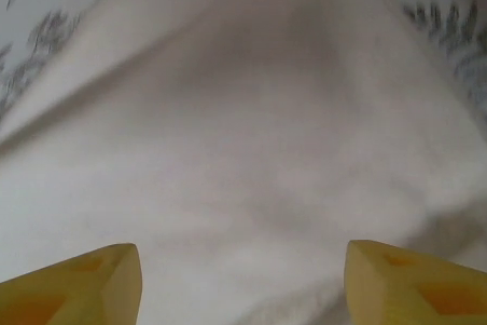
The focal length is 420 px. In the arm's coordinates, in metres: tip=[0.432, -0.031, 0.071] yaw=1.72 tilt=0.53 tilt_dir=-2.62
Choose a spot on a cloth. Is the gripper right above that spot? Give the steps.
Cloth: pixel (242, 117)
Spot straight below the gripper: (274, 212)
Offset right in the image ≈ -0.010 m
Offset up in the image ≈ 0.034 m
Image right, in the arm's axes = (cos(yaw), sin(yaw)) = (cos(1.72), sin(1.72)) = (-0.149, 0.989)
Image up, in the arm's axes = (-sin(yaw), cos(yaw)) = (-0.989, -0.149)
Move = offset right × image right + offset up × image up = -0.010 × (-0.149, 0.989) + 0.034 × (-0.989, -0.149) = (-0.032, -0.015) m
New position = tip + move = (0.432, -0.031) + (-0.032, -0.015) = (0.400, -0.046) m
Distance to move = √((-0.032)² + (-0.015)²) = 0.035 m
Lined up (within 0.02 m)? 0.035 ≥ 0.02, so no
